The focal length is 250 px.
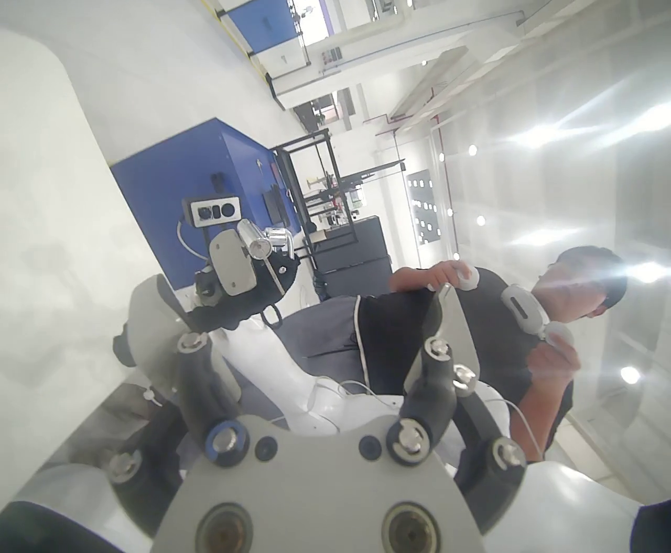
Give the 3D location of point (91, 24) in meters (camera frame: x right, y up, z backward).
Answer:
(-1.302, 1.402, -1.179)

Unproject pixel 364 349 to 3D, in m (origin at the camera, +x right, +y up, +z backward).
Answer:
(0.103, -0.193, -0.670)

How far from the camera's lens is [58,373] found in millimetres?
314

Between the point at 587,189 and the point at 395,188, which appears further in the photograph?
the point at 395,188

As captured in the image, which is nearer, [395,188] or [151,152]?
[151,152]

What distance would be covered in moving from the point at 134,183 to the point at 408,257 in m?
6.179

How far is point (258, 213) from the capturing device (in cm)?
79.3

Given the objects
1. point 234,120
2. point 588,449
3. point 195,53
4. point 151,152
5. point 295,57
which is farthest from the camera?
point 295,57

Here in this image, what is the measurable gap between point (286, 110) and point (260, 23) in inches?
86.43

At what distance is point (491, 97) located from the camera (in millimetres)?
4172

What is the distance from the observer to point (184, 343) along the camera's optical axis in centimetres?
8.7

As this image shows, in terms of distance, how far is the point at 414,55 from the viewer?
436.7 cm

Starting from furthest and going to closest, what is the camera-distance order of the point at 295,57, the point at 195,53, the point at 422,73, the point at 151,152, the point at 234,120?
1. the point at 422,73
2. the point at 295,57
3. the point at 234,120
4. the point at 195,53
5. the point at 151,152

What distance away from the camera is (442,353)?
0.088 m

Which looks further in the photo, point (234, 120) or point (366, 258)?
point (366, 258)

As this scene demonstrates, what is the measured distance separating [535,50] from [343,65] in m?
3.146

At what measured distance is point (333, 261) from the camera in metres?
4.820

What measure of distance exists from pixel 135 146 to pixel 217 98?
5.913 feet

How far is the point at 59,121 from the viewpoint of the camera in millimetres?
393

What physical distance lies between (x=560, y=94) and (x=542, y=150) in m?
0.738

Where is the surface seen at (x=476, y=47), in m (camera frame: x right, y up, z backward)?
(2.375, 3.632, -3.675)

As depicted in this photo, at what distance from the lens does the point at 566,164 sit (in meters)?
3.170

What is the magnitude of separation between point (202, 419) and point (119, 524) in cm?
87.9
